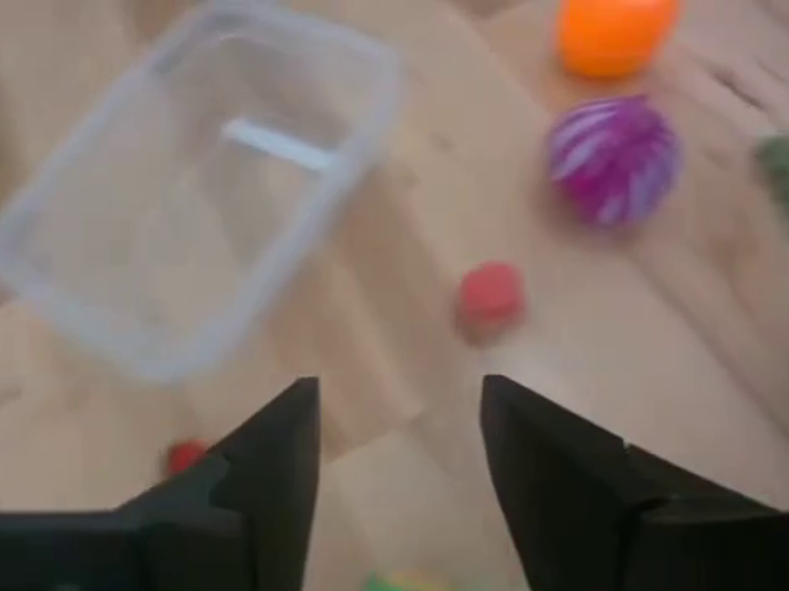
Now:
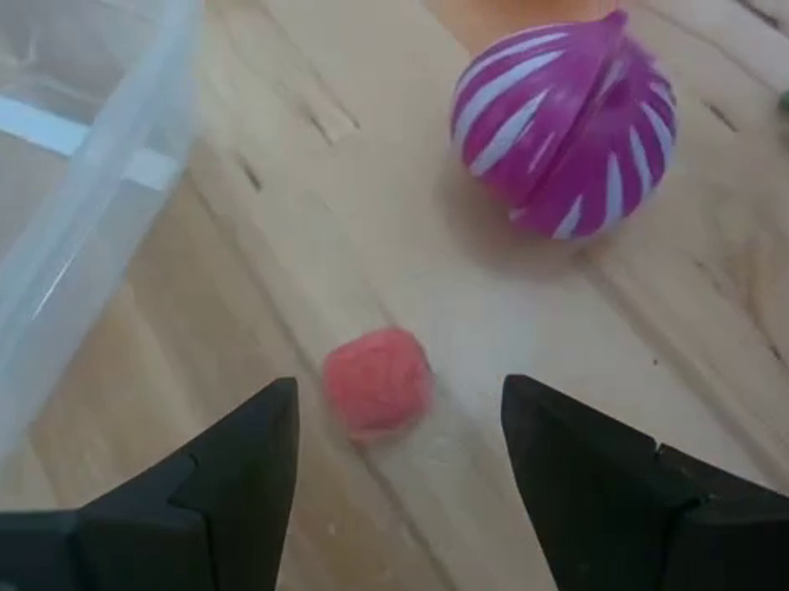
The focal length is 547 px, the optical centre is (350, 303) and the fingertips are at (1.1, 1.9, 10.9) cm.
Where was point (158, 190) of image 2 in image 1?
[356, 182]
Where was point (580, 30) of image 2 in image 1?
[620, 101]
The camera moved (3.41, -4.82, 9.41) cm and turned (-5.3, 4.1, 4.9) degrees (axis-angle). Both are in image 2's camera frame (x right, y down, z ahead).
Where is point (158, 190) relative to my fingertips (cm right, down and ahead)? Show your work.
Match in image 1: (356, 182)
Lens distortion: small
Without the rotation = (356, 182) rotated by (5.3, -4.1, -4.9) degrees = (304, 129)
Shift in x = 304 − 158 = 146 px
Pixels from centre = 304 − 350 = -46 px
Depth = (focal length × move right − pixels from centre × move ahead) / shift = (547 × 3.41 − (-46) × 9.41) / 146 = (1865.27 − (-432.86)) / 146 = 2298.13 / 146 = 15.7 cm
Right of the camera = (x − centre x) × depth / focal length = (158 − 350) × 15.7 / 547 = -5.5 cm
Down from the camera = (y − centre y) × depth / focal length = (190 − 303) × 15.7 / 547 = -3.2 cm
Offset = (right, down, depth) − fingertips = (-5.5, -3.2, 15.7) − (1.1, 1.9, 10.9) = (-6.6, -5.1, 4.8) cm
Between the fingers? no
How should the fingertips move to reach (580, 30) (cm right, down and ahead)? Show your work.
Match in image 1: (620, 101)
Lens distortion: small, but the shift is too small to rely on once the turn is undone
Depth ≈ 12.2 cm
Right of the camera = (x − centre x) × depth / focal length = (580 − 350) × 12.2 / 547 = 5.1 cm
Down from the camera = (y − centre y) × depth / focal length = (30 − 303) × 12.2 / 547 = -6.1 cm
Offset = (right, down, depth) − fingertips = (5.1, -6.1, 12.2) − (1.1, 1.9, 10.9) = (4.0, -8.0, 1.3) cm
Between the fingers? no
